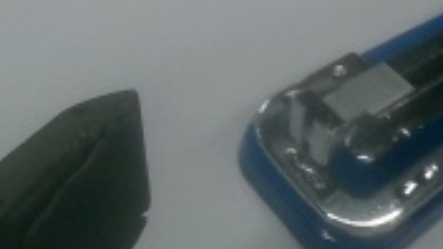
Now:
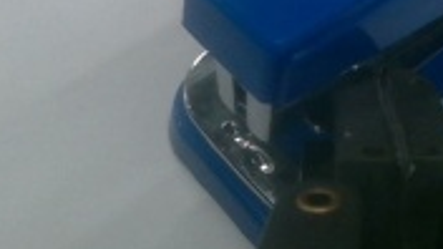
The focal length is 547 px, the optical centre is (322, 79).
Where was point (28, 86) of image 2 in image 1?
hidden
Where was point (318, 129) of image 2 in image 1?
[360, 157]
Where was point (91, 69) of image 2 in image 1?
[177, 106]
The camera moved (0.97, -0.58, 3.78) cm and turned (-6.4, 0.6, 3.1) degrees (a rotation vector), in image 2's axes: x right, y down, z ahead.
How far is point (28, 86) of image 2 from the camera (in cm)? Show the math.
Match in image 1: hidden, so can't triangulate
Depth: about 13.5 cm
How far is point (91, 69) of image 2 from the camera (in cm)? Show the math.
Match in image 1: (177, 106)
Lens distortion: small
Corrected for the turn = (177, 106) rotated by (6.4, -0.6, -3.1) degrees = (171, 53)
Parallax in x = 171 - 91 = 80 px
Pixels from centre = 171 - 322 = -151 px
Depth = (focal length * move right - pixels from centre * move ahead) / parallax = (547 * 0.97 - (-151) * 3.78) / 80 = (530.59 - (-570.78)) / 80 = 1101.37 / 80 = 13.8 cm
